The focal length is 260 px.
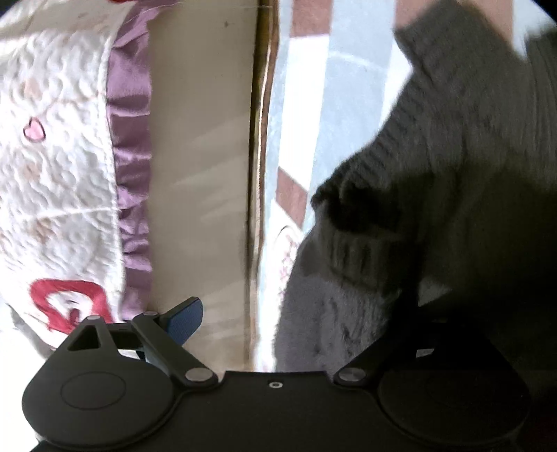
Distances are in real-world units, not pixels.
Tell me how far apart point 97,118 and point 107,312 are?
344 mm

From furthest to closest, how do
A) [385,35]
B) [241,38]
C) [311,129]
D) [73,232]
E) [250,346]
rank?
1. [250,346]
2. [73,232]
3. [241,38]
4. [311,129]
5. [385,35]

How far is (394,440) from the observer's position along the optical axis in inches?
1.38

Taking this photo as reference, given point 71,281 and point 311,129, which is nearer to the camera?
point 311,129

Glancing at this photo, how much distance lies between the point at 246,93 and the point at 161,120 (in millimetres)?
114

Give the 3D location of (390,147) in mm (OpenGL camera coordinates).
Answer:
(52, 42, -99)

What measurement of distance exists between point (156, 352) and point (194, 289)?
0.409m

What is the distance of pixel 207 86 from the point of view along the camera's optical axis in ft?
0.884

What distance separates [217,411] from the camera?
46 millimetres

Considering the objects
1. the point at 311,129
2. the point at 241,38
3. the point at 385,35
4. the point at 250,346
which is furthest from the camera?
the point at 250,346

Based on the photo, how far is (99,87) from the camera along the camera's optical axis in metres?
0.189

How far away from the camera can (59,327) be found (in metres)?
0.411

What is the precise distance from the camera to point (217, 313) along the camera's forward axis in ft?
1.704

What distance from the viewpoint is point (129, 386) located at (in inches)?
1.87

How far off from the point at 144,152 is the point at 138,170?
3.0 cm

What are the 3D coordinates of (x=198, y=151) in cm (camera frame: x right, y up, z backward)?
(-9.8, 12.4, -32.0)

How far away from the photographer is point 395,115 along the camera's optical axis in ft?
0.306

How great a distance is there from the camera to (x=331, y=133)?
0.170m

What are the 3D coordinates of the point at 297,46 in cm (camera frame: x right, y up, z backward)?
(2.2, 16.8, -17.2)

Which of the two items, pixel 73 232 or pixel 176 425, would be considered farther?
pixel 73 232

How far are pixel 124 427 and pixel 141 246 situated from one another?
0.380m

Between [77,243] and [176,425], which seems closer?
[176,425]

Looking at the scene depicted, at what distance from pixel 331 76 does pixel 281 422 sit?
191 mm
